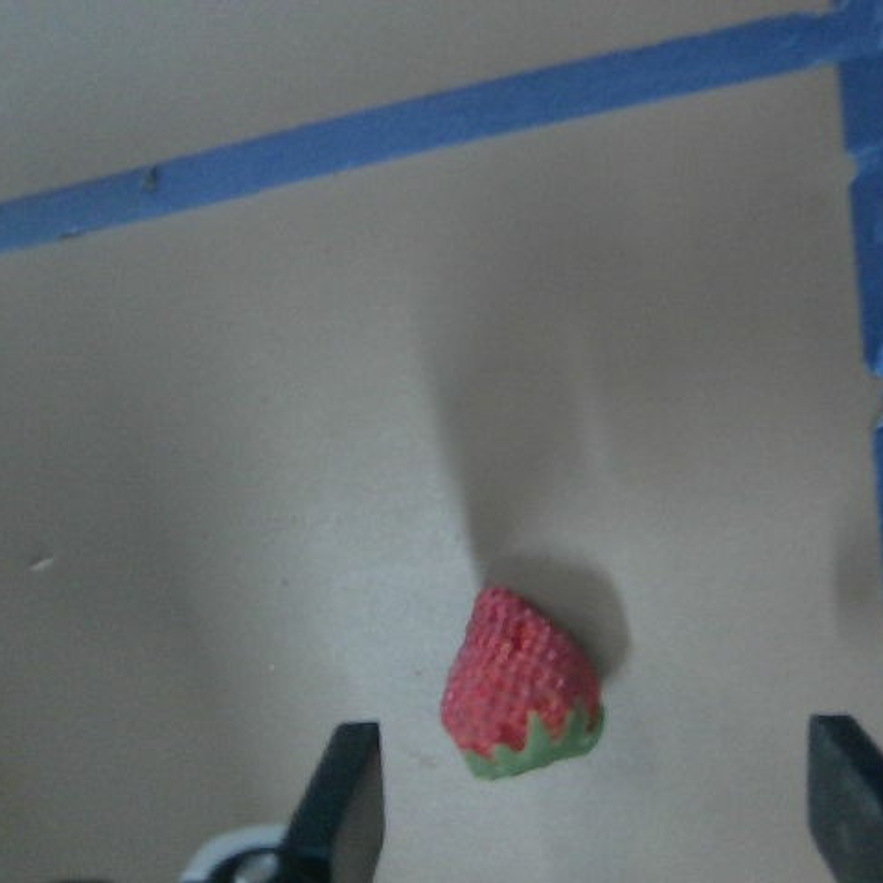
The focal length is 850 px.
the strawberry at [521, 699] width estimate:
35 millimetres
